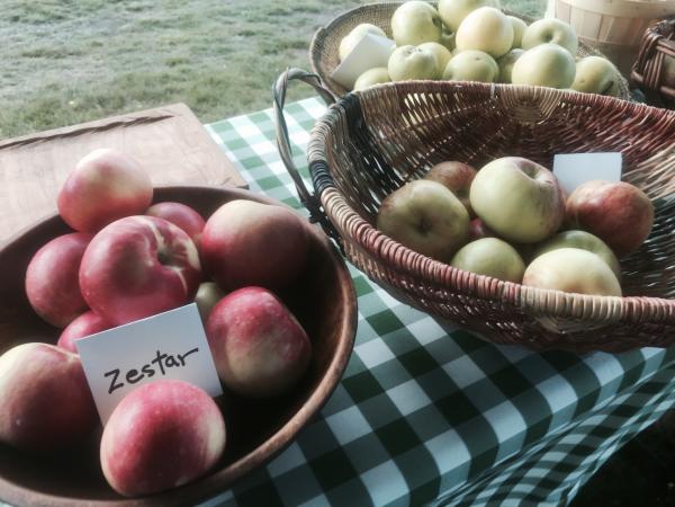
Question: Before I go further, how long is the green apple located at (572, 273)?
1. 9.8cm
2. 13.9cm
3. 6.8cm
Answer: 3

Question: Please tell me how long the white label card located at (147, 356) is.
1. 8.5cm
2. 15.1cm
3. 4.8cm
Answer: 1

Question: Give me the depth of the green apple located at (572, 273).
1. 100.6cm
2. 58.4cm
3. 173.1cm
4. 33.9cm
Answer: 2

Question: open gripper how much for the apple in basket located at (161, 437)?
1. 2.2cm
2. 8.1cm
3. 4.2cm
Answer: 2

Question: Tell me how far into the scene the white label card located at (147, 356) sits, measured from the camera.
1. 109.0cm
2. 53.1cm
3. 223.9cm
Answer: 2

